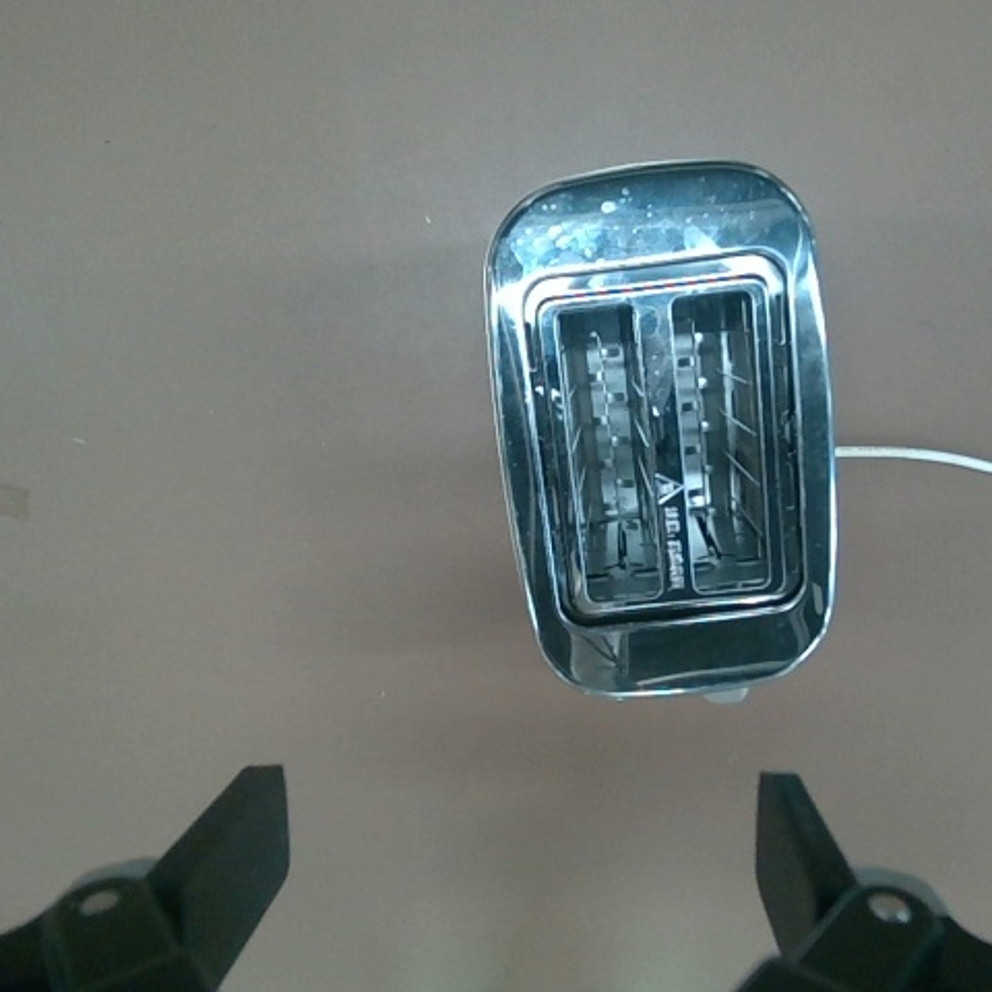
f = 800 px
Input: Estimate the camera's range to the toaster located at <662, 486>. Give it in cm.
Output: 37.3 cm.
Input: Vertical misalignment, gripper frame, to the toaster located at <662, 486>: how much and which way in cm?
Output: Shift 4.1 cm up to line up.
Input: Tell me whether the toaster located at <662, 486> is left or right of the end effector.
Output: Confirmed: right.
